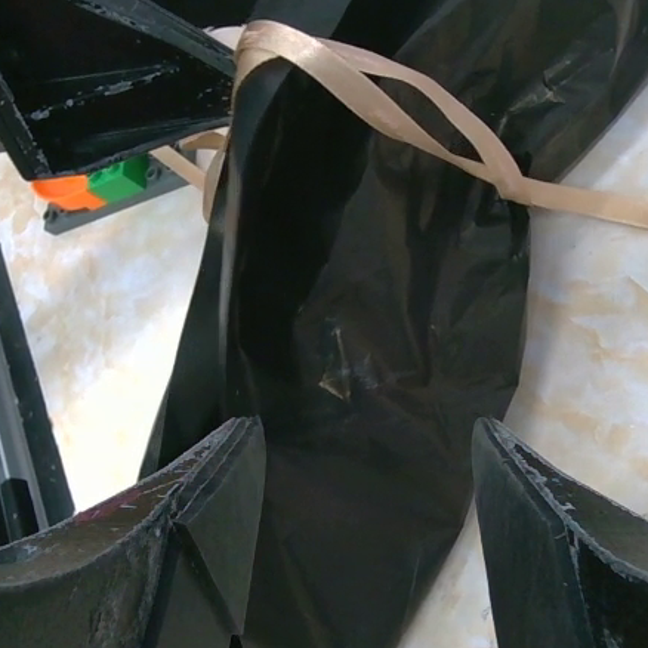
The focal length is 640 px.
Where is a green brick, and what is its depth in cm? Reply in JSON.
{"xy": [116, 184], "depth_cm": 40.1}
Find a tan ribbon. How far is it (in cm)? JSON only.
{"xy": [339, 65], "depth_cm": 18.9}
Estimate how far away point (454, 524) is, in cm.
25.3
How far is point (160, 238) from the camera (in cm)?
40.2
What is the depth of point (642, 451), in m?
0.243
